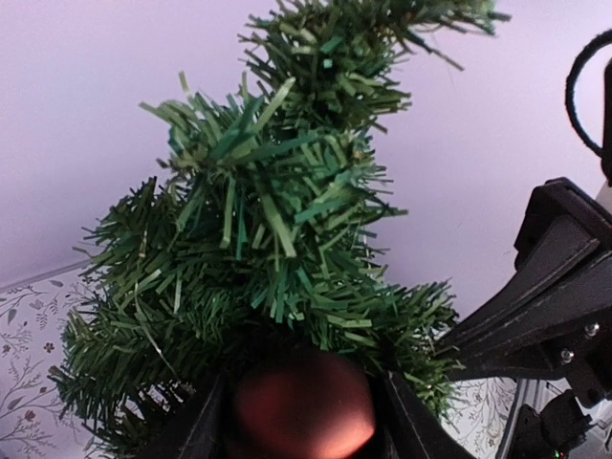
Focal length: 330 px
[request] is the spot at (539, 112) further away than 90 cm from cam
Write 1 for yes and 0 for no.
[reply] 0
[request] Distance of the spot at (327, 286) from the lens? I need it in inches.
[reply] 3.9
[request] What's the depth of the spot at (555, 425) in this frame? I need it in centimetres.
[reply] 31.6
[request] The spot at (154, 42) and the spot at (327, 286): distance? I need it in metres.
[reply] 0.485
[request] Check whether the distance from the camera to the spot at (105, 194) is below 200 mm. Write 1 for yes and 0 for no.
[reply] 0
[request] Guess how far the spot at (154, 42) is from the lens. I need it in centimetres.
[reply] 40.6
